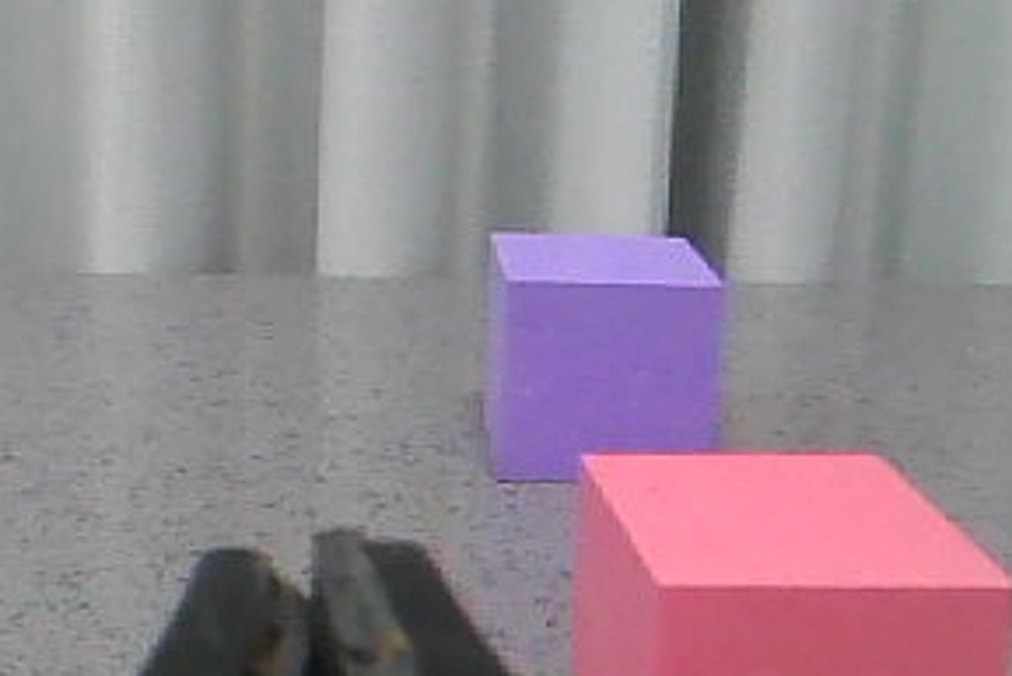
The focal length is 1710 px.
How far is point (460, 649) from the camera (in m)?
0.102
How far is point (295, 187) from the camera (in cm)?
74.1
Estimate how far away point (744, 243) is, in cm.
74.0
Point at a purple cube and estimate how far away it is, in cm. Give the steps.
Location: (600, 320)
Opposite edges: (488, 355), (719, 360)
Size in pixels = √((719 - 488)² + (360 - 355)²) = 231 px
Real size ≈ 6.5 cm
Depth = focal length · real size / size in pixels = 1710 · 6.5 / 231 = 48.1 cm
